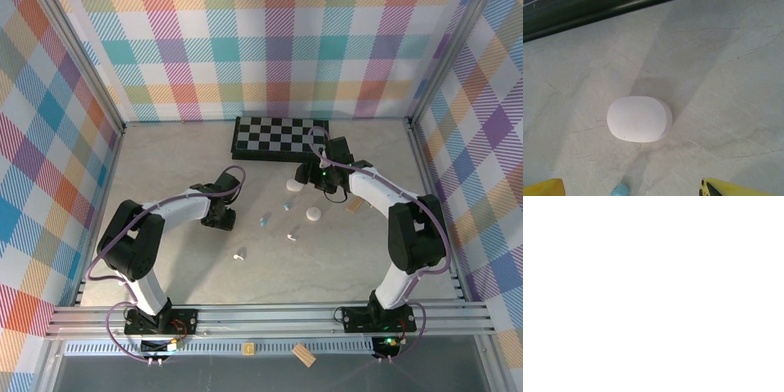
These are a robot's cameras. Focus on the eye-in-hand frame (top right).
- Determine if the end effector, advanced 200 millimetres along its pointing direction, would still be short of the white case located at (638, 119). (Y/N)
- N
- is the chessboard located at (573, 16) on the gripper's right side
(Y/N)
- N
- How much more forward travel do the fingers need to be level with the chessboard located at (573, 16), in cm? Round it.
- Roughly 17 centimetres
